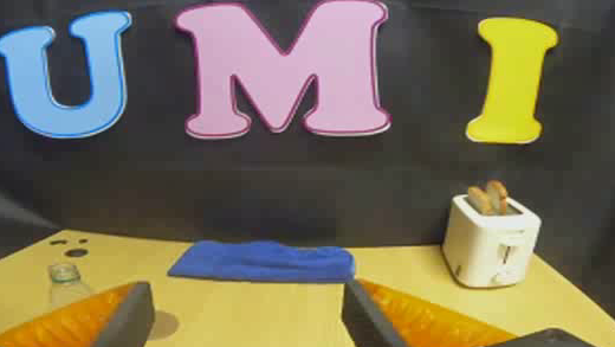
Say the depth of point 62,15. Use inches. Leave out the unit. 24.7
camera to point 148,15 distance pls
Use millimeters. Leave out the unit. 648
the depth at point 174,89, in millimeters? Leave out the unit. 690
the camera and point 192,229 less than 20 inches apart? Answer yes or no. no
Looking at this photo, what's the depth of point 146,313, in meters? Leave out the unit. 0.133
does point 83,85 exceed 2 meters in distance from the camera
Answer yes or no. no
